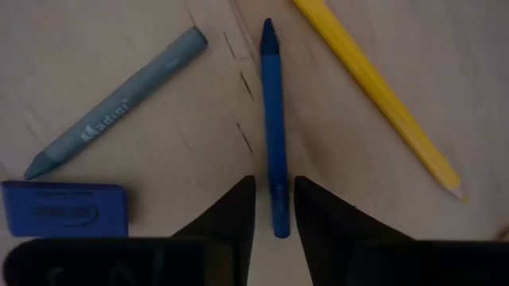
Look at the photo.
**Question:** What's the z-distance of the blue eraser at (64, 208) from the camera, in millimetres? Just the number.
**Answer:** 100

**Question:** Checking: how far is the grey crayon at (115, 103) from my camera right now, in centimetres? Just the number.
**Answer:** 9.7

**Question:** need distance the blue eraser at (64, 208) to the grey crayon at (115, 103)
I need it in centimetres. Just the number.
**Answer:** 4.6

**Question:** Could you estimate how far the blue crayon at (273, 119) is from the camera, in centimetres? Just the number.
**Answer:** 10.1

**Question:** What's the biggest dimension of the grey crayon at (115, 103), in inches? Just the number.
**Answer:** 3.6

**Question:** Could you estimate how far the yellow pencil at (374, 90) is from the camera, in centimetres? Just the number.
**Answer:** 10.2

